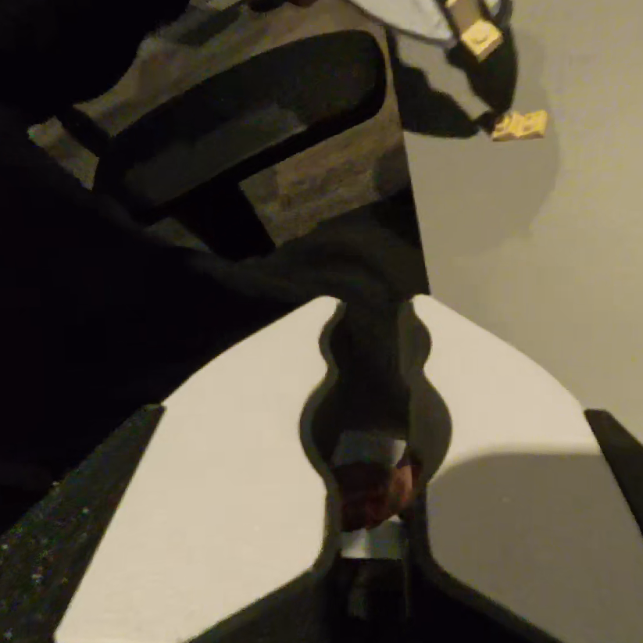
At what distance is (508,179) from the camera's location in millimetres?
198

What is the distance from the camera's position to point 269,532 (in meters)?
0.075

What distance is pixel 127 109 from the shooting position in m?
1.997

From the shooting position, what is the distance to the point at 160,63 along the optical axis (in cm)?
205.0

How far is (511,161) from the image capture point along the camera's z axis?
0.201 metres

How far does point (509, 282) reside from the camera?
0.181 metres

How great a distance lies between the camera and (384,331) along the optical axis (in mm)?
230

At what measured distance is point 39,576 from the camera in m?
0.071
